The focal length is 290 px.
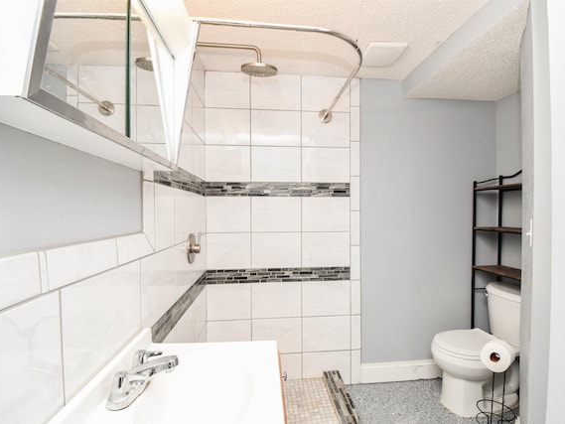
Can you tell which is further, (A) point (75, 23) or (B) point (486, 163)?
(B) point (486, 163)

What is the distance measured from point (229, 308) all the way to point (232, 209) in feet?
2.32

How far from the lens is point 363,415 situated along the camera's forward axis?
179 cm

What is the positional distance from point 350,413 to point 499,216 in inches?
67.8

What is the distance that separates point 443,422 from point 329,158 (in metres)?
1.83

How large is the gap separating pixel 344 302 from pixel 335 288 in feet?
0.41

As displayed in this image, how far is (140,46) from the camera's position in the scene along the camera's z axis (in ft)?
2.47

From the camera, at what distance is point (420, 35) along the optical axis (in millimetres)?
1579

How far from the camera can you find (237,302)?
209 cm

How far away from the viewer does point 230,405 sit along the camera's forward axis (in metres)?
0.85

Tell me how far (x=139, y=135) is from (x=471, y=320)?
2547 millimetres

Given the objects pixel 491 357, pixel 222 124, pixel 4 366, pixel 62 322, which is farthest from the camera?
pixel 222 124

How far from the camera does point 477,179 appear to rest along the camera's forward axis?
7.23 ft

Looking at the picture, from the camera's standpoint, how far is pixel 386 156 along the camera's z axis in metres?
2.16

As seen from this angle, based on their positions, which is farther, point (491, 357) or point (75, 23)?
point (491, 357)

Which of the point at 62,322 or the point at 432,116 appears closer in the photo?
the point at 62,322

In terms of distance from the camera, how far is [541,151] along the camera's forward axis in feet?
3.73

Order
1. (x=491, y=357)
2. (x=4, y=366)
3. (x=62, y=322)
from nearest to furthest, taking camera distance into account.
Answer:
(x=4, y=366) < (x=62, y=322) < (x=491, y=357)

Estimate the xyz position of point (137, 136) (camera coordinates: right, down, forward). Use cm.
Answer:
(-36, -19, 75)

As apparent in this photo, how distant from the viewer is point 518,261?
202 centimetres

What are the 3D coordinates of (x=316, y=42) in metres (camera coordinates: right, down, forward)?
(0.20, -0.98, 1.66)

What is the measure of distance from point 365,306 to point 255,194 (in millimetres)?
1168

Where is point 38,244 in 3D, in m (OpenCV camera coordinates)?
(-0.47, 0.06, 0.59)
